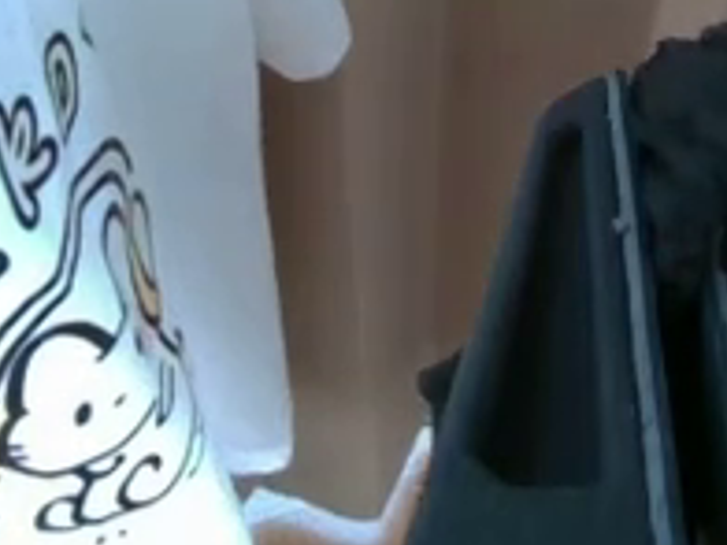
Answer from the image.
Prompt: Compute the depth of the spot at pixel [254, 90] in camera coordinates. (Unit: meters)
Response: 0.603 meters or so.

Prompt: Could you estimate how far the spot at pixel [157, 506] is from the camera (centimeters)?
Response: Looks like 55.2 centimeters.

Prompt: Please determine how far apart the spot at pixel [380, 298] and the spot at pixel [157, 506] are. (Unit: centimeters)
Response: I get 35.3 centimeters.

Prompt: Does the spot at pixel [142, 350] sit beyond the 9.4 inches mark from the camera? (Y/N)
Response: Y.

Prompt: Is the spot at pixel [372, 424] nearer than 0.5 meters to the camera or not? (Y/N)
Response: N.

